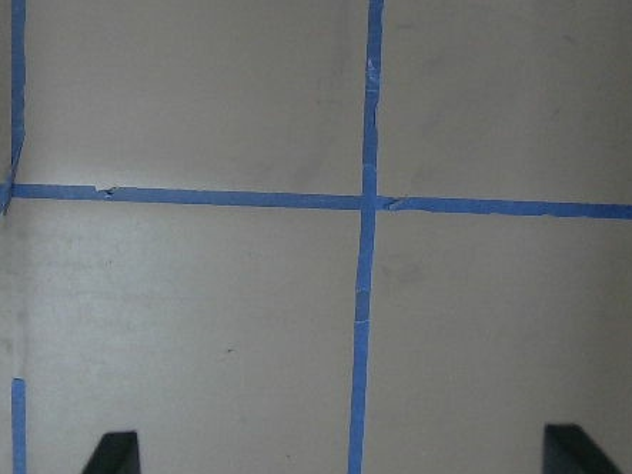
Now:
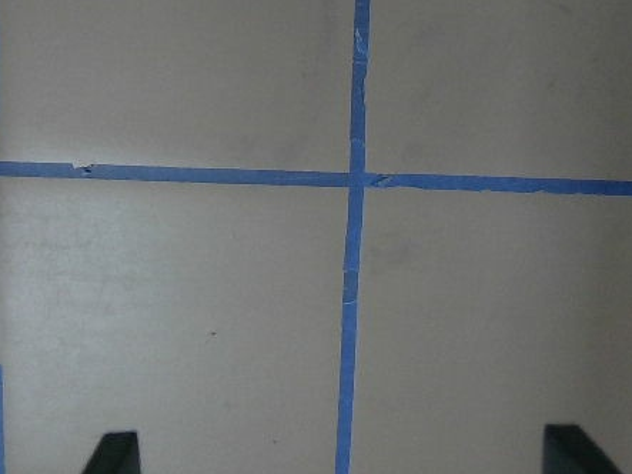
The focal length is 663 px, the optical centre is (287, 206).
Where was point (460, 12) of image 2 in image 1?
[468, 42]
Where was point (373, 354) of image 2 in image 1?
[384, 372]
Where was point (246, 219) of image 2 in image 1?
[261, 240]
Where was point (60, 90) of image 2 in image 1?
[84, 116]
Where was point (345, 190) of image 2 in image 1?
[358, 213]
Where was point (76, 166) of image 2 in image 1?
[98, 189]
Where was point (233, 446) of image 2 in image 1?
[248, 460]
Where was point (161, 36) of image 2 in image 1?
[182, 65]
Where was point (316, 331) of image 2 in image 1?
[328, 349]
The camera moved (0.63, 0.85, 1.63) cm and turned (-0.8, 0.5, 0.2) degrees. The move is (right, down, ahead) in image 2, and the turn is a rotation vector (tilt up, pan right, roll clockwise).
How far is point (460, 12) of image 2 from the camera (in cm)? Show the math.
Same point in image 1: (468, 42)
Lens distortion: small
Corrected for the turn = (468, 42) rotated by (0.8, -0.5, -0.2) degrees = (462, 32)
Disparity in y = 32 − 12 = 20 px
Pixels from centre = 32 − 206 = -174 px
Depth = (focal length × move down − pixels from centre × move ahead) ÷ disparity = (663 × 0.85 − (-174) × 1.63) ÷ 20 = (563.55 − (-283.62)) ÷ 20 = 847.17 ÷ 20 = 42.4 cm
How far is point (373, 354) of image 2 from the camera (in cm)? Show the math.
Same point in image 1: (384, 372)
Lens distortion: small
Corrected for the turn = (384, 372) rotated by (0.8, -0.5, -0.2) degrees = (378, 362)
Disparity in y = 362 − 354 = 8 px, too small to triangulate
Depth ≈ 45.6 cm
